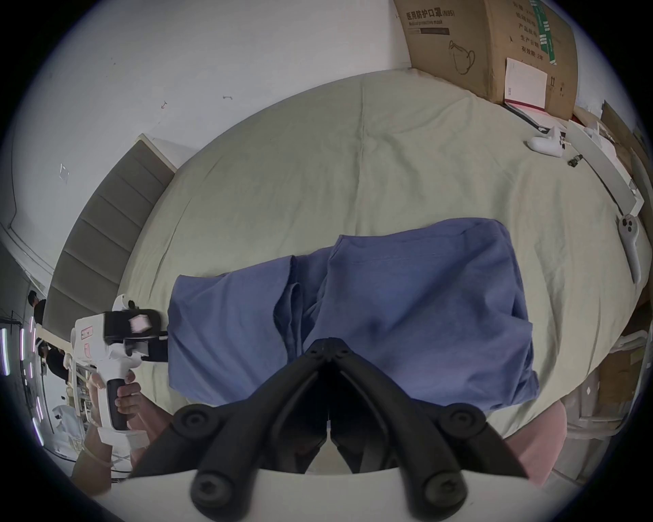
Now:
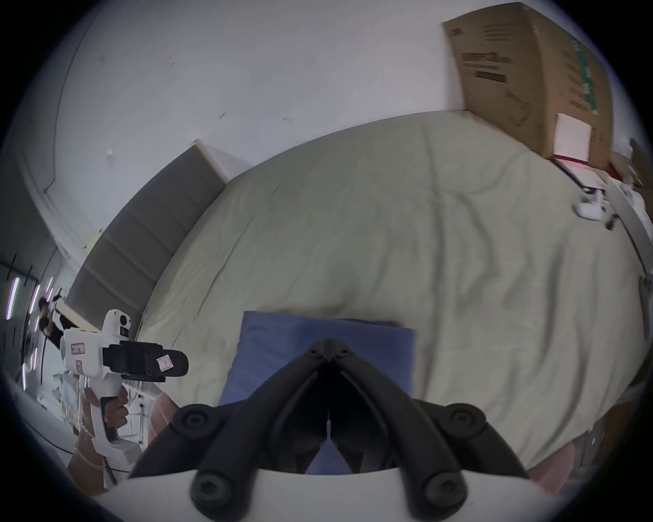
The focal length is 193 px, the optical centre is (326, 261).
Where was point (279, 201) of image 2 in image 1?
[215, 176]
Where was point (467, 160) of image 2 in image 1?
[399, 106]
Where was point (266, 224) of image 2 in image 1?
[201, 201]
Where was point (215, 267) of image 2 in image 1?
[161, 253]
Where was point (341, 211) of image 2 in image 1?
[264, 173]
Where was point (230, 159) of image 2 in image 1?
[176, 148]
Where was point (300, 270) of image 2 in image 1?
[224, 235]
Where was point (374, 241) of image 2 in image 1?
[290, 193]
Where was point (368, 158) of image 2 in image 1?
[298, 120]
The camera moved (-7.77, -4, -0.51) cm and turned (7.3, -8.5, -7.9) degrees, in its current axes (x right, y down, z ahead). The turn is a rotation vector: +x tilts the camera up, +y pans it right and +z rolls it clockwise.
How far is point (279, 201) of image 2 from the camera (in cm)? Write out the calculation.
Match in image 1: (215, 176)
Lens distortion: too large to triangulate
Depth by eye ≈ 54.0 cm
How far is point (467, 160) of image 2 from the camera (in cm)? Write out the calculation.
Match in image 1: (399, 106)
Lens distortion: too large to triangulate
Depth by eye ≈ 34.6 cm
